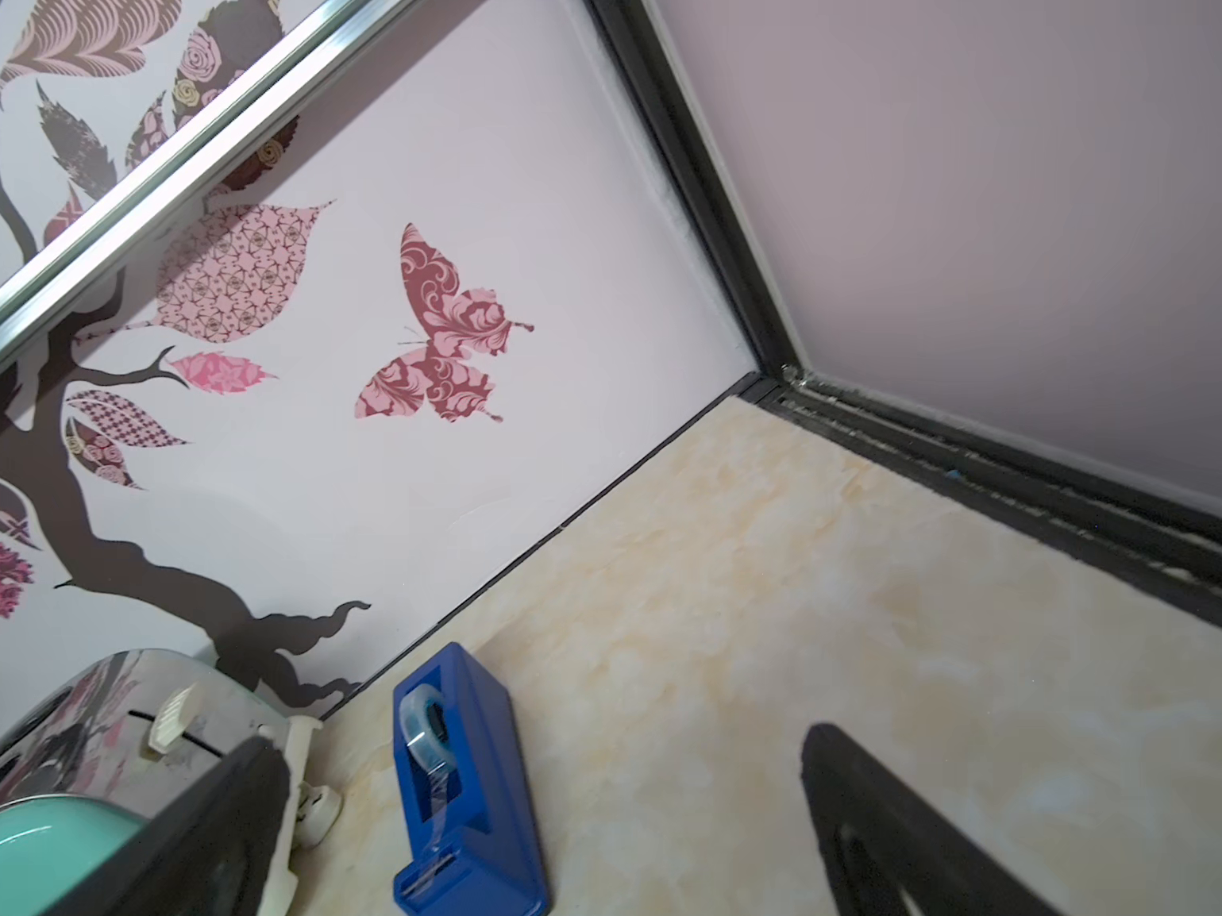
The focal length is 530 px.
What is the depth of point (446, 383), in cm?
53.5
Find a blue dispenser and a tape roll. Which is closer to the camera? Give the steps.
Blue dispenser: pixel (474, 894), depth ~ 26.8 cm
Tape roll: pixel (421, 709), depth ~ 33.7 cm
Depths: 26.8 < 33.7
Answer: blue dispenser
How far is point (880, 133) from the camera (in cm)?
29.5
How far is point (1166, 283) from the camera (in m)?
0.219
